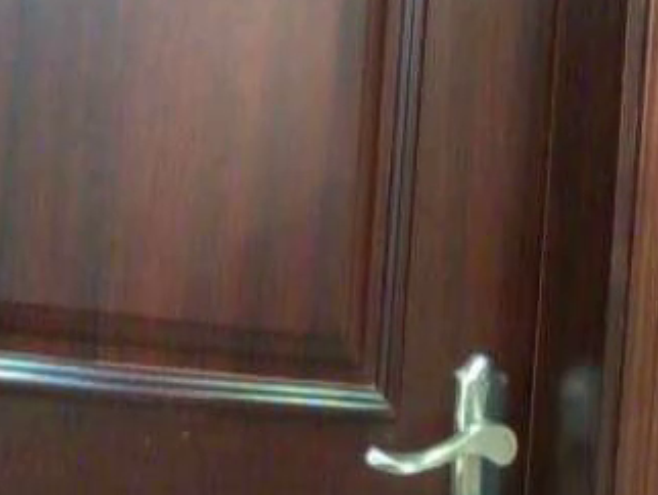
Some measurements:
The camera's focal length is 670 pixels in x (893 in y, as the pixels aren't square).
Along the viewing direction, how far away is the spot at pixel (569,54)? (Unit: centimetres) No need to be exact. Tell me briefly.
Approximately 55 cm.

How far does the spot at pixel (612,95) lie from the point of view of this shot? (Unit: centimetres) No need to be exact. Tell me briefly.
The camera is 50 cm from the spot at pixel (612,95).

I'd like the distance from the camera to the spot at pixel (513,271). (Unit: centimetres) No need to be exact. Tell me briefly.
Roughly 55 cm.

Tell me the distance from the viewpoint to the spot at pixel (417,217). (Unit: centimetres) No need to be exact. Tell me briefly.
About 54 cm.

